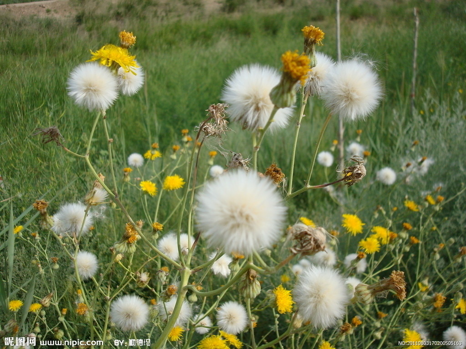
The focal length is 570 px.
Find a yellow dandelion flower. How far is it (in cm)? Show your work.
Pixel: (115, 58)
Edges: (91, 51), (139, 66)
Size in the image = √((139 - 91)² + (66 - 51)²) = 50 px
True size ≈ 3.2 cm
Depth = focal length × true size / size in the image = 570 × 3.2 / 50 = 36.5 cm
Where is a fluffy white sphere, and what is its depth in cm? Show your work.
Pixel: (240, 212)
Edges: (197, 205), (284, 219)
Size in the image = √((284 - 197)² + (219 - 205)²) = 88 px
True size ≈ 4.1 cm
Depth = focal length × true size / size in the image = 570 × 4.1 / 88 = 26.6 cm
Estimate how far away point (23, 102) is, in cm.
44.4
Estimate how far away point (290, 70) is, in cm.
27.9
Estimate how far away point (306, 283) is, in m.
0.356
